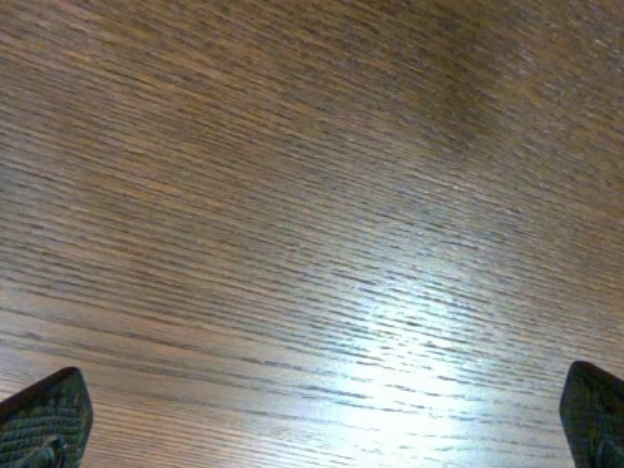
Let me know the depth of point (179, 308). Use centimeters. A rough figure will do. Estimated at 13 centimeters.
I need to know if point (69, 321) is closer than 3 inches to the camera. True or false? false
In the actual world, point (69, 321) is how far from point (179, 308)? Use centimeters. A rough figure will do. About 3 centimeters, straight-line.
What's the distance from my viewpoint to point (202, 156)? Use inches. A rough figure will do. That's 4 inches.
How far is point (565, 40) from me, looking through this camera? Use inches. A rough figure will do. Somewhere near 4 inches.
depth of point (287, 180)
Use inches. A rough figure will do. I'd estimate 4 inches.
